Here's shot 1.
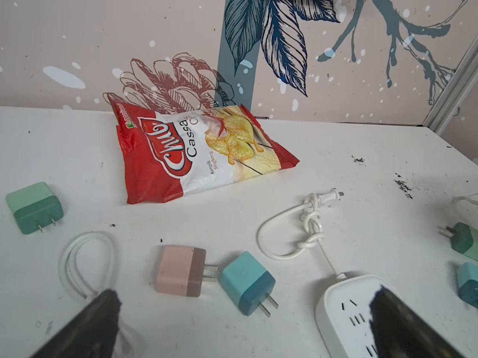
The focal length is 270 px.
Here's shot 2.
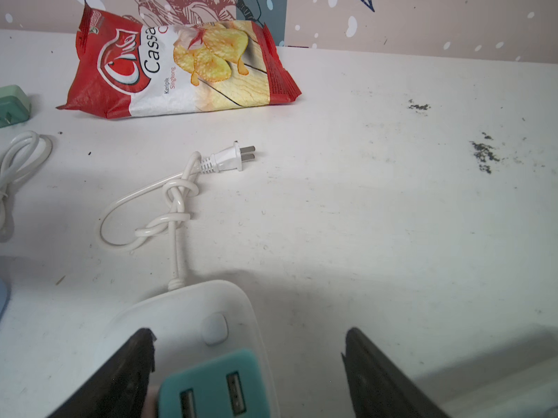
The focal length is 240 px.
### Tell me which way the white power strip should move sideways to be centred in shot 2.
Right.

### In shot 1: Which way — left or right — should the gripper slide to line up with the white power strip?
Right.

